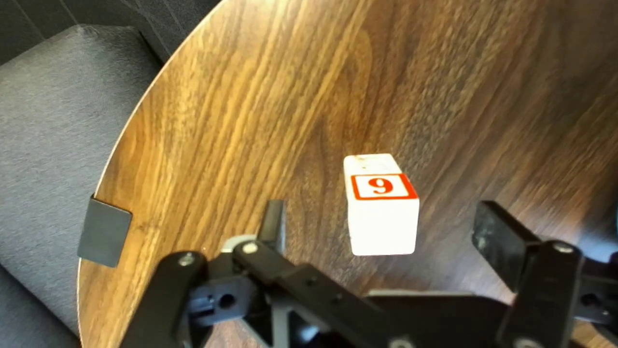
the top block @ column 383, row 226 - width ... 0.03 m.
the top block @ column 383, row 226/the bottom block @ column 370, row 163 closer to camera ... The top block.
estimated width of the bottom block @ column 370, row 163 ... 0.03 m.
